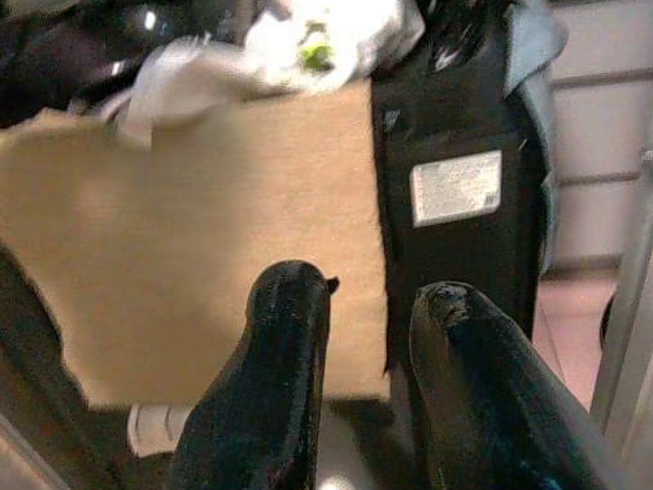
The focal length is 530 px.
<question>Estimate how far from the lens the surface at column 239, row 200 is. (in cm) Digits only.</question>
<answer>39.3</answer>
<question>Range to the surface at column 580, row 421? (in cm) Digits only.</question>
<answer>6.2</answer>
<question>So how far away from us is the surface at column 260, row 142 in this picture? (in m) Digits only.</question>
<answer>0.371</answer>
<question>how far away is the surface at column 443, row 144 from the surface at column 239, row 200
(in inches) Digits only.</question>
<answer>6.0</answer>
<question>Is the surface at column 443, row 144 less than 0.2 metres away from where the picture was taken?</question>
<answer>nope</answer>
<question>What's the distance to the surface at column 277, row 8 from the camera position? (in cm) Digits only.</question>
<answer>36.5</answer>
